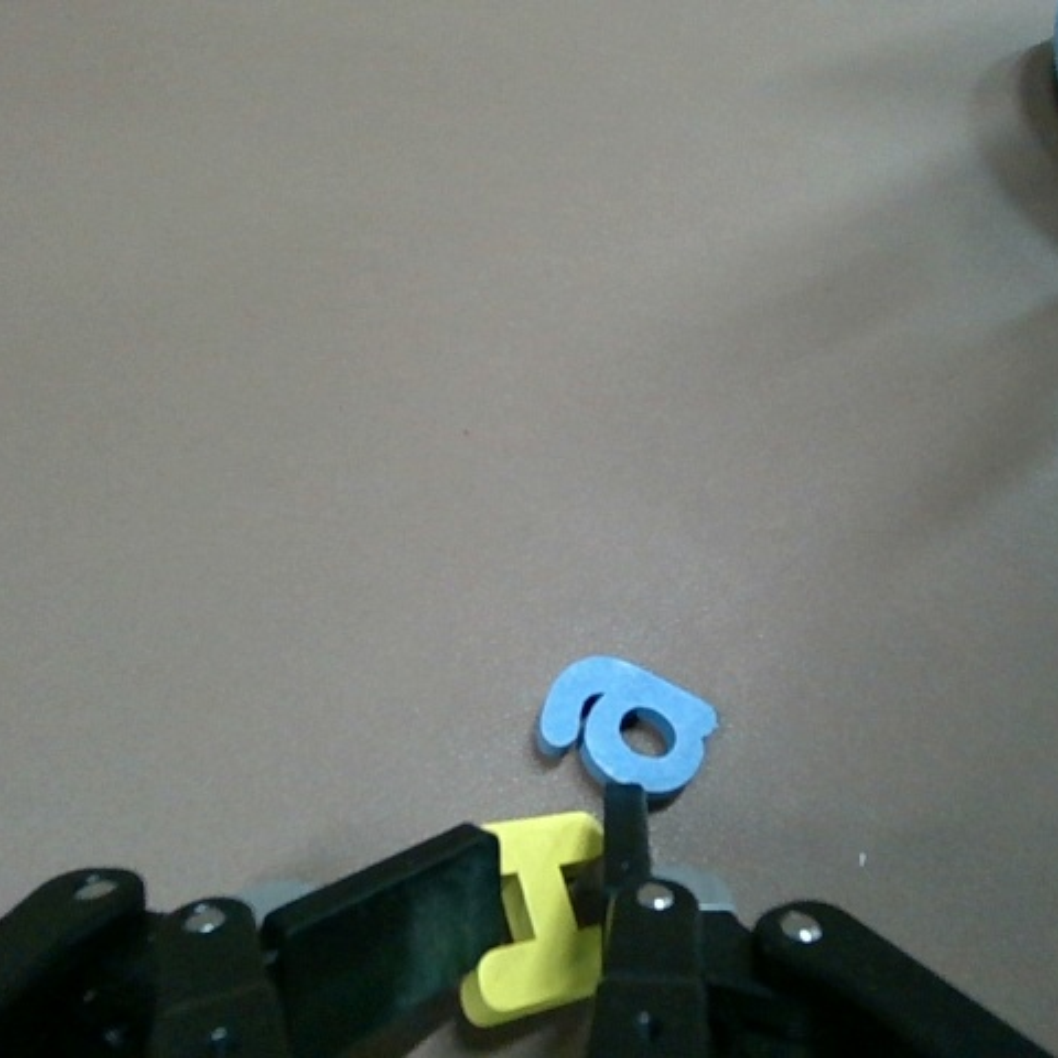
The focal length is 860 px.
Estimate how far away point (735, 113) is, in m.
0.30
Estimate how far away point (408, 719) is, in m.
0.17
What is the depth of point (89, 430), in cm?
19.4
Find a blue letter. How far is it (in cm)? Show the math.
Pixel: (627, 724)
Opposite edges: (549, 689), (699, 764)
Size in the image = √((699 - 549)² + (764 - 689)²) = 168 px
Physical size ≈ 3.3 cm
Distance from the camera = focal length × physical size / size in the image = 860 × 3.3 / 168 = 16.9 cm
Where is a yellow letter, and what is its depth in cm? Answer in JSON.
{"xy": [538, 920], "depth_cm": 14.0}
